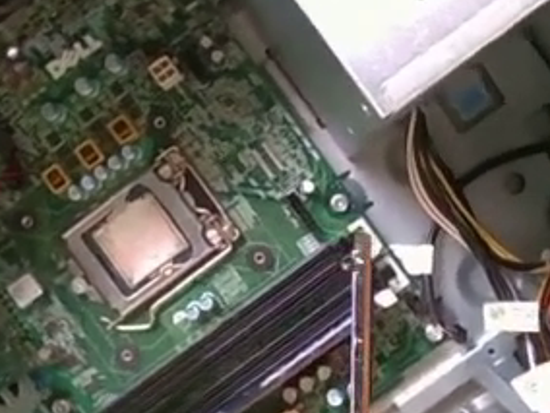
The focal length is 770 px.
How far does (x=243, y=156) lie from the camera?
13.63 inches

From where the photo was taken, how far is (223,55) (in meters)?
0.35

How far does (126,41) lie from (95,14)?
1.8 cm

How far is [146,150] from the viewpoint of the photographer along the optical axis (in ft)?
1.14

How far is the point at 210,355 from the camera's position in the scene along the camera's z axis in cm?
34.0

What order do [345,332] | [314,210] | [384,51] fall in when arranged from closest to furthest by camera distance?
[384,51]
[345,332]
[314,210]

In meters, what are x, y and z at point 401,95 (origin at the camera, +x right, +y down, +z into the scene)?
(0.033, -0.028, 0.201)

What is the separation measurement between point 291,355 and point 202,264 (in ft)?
0.19

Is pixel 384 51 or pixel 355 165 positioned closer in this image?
pixel 384 51

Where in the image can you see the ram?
(361, 375)

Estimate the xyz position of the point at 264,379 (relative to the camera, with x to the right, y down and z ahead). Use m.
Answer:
(-0.005, 0.074, 0.324)

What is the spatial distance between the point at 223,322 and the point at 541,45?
189 mm

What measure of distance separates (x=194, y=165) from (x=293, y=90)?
56 mm

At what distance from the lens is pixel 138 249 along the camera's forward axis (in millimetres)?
342

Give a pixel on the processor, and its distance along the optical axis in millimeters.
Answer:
(142, 239), 342 millimeters

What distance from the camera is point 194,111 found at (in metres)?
0.35

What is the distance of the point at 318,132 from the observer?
353 millimetres

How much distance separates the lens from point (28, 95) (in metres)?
0.35

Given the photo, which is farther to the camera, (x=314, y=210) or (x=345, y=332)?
(x=314, y=210)
